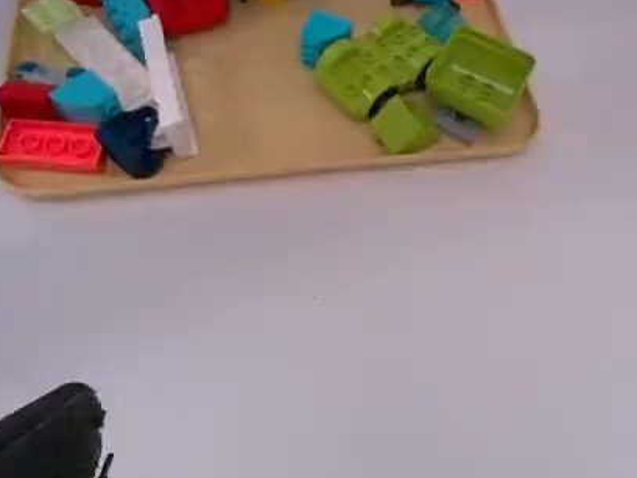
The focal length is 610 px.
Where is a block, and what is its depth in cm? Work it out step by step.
Location: (61, 145)
Opposite edges: (0, 140), (102, 150)
Span in the image = √((102 − 0)² + (150 − 140)²) = 102 px
Real span ≈ 6.6 cm
Distance from the camera = focal length × real span / span in the image = 610 × 6.6 / 102 = 39.5 cm
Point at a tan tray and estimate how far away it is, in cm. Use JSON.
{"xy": [265, 117], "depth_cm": 44.3}
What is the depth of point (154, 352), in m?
0.351
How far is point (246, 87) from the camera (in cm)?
45.5
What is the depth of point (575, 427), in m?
0.356
